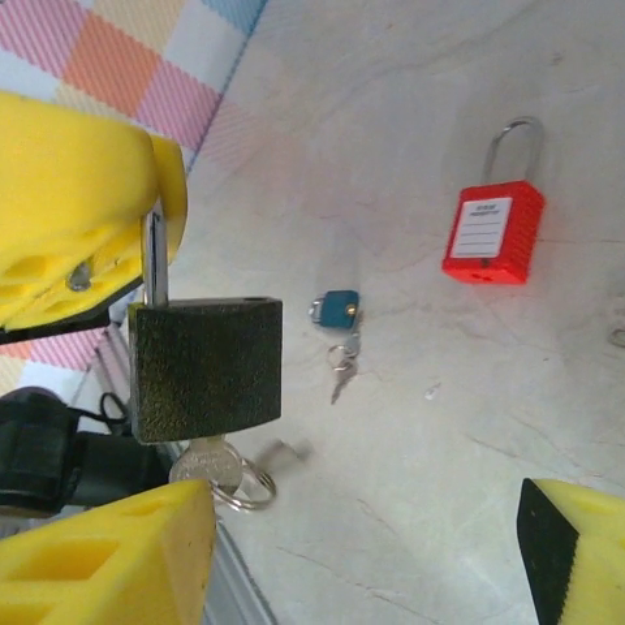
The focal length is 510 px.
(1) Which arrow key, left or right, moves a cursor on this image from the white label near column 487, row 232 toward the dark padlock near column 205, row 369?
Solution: Left
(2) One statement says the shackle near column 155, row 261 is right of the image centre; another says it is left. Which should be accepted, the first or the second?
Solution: The second
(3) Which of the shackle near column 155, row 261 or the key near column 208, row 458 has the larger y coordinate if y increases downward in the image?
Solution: The key
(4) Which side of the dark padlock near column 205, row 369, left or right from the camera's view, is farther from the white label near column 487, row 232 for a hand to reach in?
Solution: Left
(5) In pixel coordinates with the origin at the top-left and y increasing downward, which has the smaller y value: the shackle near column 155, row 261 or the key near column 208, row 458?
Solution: The shackle
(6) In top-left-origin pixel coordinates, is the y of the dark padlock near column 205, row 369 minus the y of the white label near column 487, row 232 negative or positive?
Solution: Positive
